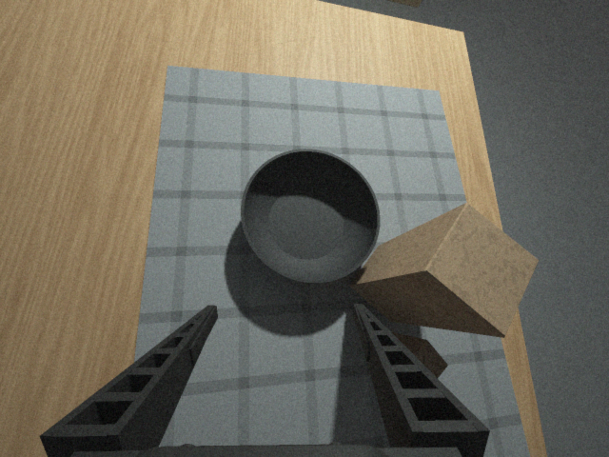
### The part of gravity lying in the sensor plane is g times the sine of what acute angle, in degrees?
19

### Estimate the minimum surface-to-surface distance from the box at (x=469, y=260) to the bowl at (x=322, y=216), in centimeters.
0.8

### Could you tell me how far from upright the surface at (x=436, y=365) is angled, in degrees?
90

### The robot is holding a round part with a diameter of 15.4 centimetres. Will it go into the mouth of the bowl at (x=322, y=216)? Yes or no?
No

